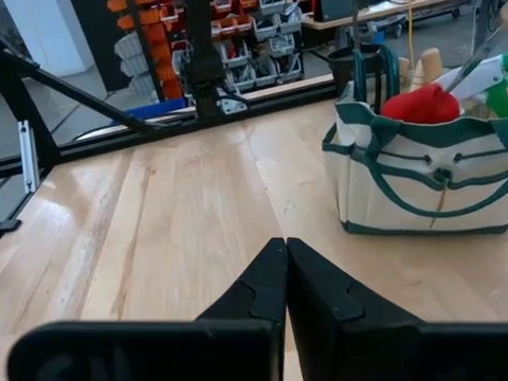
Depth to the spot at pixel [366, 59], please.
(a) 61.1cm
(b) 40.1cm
(b) 40.1cm

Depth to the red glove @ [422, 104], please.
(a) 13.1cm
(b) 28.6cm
(b) 28.6cm

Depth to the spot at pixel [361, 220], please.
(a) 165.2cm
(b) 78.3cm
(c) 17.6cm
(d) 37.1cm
(d) 37.1cm

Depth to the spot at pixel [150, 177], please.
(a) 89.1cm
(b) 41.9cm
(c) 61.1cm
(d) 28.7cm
(c) 61.1cm

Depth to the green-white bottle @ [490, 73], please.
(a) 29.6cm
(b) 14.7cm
(a) 29.6cm

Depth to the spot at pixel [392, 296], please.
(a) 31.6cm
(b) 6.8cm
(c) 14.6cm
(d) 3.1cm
(a) 31.6cm

